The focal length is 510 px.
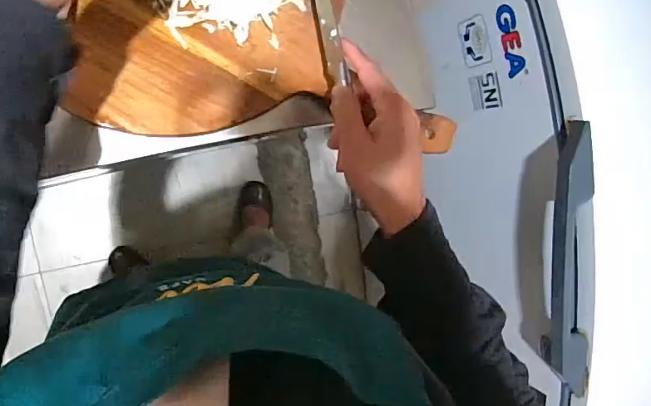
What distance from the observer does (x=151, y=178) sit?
120.6 centimetres

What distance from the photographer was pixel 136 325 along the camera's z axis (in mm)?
245

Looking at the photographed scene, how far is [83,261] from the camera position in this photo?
3.803 feet

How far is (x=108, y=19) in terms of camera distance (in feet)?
1.234

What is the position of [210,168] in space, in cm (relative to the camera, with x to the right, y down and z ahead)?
(-28.5, -8.7, 125.3)

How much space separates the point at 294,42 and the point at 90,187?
3.026 ft

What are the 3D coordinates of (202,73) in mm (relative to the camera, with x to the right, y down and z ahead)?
(-97, -108, 405)

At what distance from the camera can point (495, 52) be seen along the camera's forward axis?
700 millimetres

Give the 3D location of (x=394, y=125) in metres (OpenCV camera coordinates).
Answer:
(0.049, -0.052, 0.346)

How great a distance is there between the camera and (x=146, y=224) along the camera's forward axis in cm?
120.6

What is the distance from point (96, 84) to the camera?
37.6cm

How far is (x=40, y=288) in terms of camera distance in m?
1.129

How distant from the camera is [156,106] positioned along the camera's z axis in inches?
15.45
